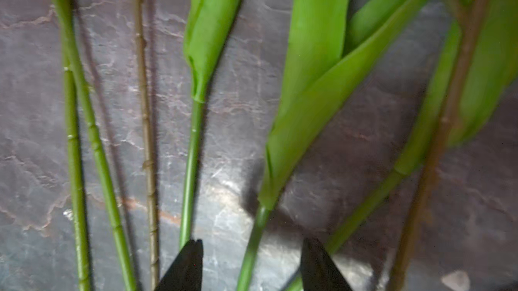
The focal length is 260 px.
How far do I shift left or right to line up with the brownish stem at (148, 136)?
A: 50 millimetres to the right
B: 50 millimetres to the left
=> B
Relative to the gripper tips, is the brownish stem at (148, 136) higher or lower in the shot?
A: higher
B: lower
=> A
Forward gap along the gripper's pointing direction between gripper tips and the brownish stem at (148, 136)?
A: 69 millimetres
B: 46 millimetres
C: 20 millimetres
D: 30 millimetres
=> B
